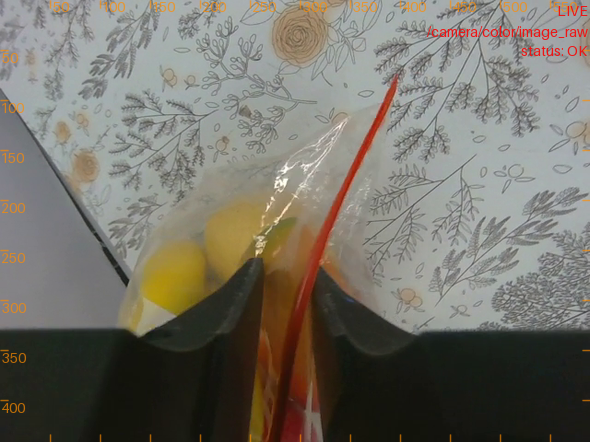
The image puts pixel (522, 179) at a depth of 0.220 m.
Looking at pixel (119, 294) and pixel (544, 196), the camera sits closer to pixel (544, 196).
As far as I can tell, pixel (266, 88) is 0.259 m from the camera.
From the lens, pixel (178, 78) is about 0.279 m away.
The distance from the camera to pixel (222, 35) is 0.261 m.
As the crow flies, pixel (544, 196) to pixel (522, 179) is 0.017 m.
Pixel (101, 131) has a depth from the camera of 0.312 m.
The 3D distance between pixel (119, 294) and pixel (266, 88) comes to 0.269 m.
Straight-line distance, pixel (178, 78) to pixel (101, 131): 0.090 m.
